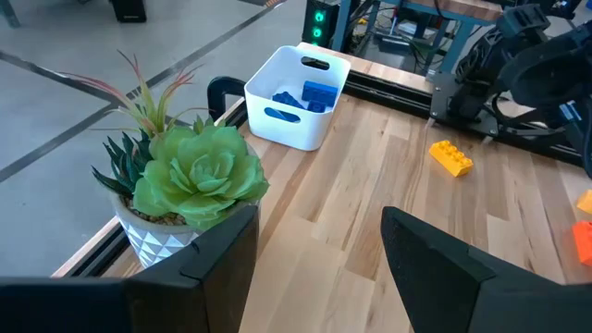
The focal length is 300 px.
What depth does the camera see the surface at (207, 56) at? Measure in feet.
About 8.3 feet.
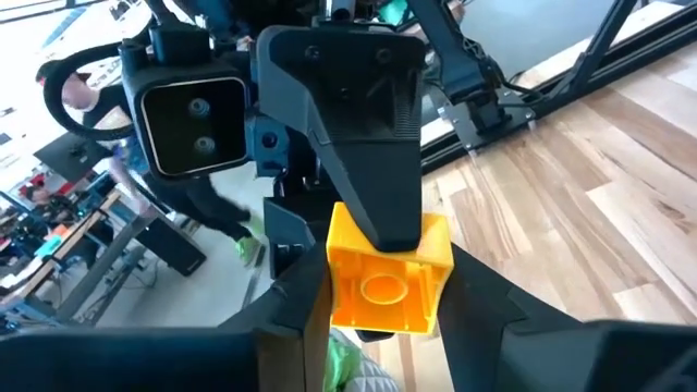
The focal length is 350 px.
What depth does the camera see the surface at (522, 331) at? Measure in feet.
About 0.2 feet.
